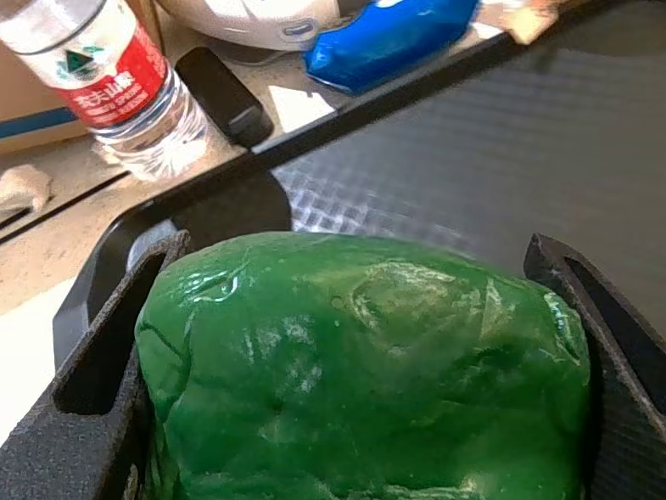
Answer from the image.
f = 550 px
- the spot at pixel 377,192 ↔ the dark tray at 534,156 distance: 8.6 centimetres.
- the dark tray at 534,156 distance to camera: 29.7 centimetres.
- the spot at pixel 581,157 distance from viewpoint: 29.0 centimetres.
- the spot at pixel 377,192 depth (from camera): 31.3 centimetres.
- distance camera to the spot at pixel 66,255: 36.4 centimetres.
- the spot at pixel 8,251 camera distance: 38.0 centimetres.
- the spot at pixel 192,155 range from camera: 36.1 centimetres.
